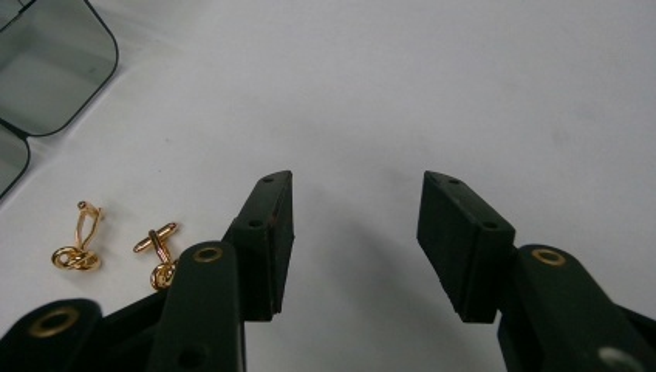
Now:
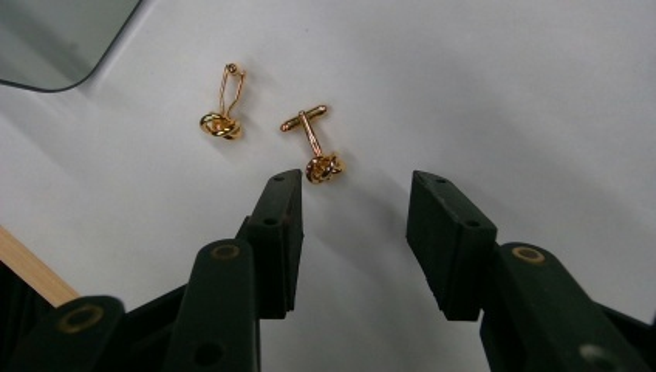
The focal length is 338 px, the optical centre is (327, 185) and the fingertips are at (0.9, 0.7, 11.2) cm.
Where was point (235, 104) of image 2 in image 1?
[92, 237]
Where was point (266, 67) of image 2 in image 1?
[126, 204]
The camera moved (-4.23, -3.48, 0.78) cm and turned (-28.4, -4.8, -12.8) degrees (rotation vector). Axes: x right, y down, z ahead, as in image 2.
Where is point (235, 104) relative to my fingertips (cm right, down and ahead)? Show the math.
In image 1: (92, 237)
Lens distortion: small
With the camera's turn undone = (92, 237) rotated by (28.4, 4.8, 12.8) degrees = (127, 13)
Shift in x = 127 - 235 = -108 px
Pixels from centre = 127 - 327 = -200 px
Depth = (focal length * move right - pixels from centre * move ahead) / shift = (338 * (-4.23) - (-200) * 0.78) / (-108) = (-1429.74 - (-156)) / (-108) = -1273.74 / (-108) = 11.8 cm
Right of the camera = (x - centre x) * depth / focal length = (235 - 327) * 11.8 / 338 = -3.2 cm
Down from the camera = (y - centre y) * depth / focal length = (104 - 185) * 11.8 / 338 = -2.8 cm
Offset = (right, down, depth) - fingertips = (-3.2, -2.8, 11.8) - (0.9, 0.7, 11.2) = (-4.1, -3.5, 0.6) cm
Between the fingers? no
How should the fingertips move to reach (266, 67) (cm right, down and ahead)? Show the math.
In image 1: (126, 204)
Lens distortion: small
With the camera's turn undone = (126, 204) rotated by (28.4, 4.8, 12.8) degrees = (160, -18)
Shift in x = 160 - 266 = -106 px
Pixels from centre = 160 - 327 = -167 px
Depth = (focal length * move right - pixels from centre * move ahead) / shift = (338 * (-4.23) - (-167) * 0.78) / (-106) = (-1429.74 - (-130.26)) / (-106) = -1299.48 / (-106) = 12.3 cm
Right of the camera = (x - centre x) * depth / focal length = (266 - 327) * 12.3 / 338 = -2.2 cm
Down from the camera = (y - centre y) * depth / focal length = (67 - 185) * 12.3 / 338 = -4.3 cm
Offset = (right, down, depth) - fingertips = (-2.2, -4.3, 12.3) - (0.9, 0.7, 11.2) = (-3.1, -5.0, 1.1) cm
Between the fingers? no
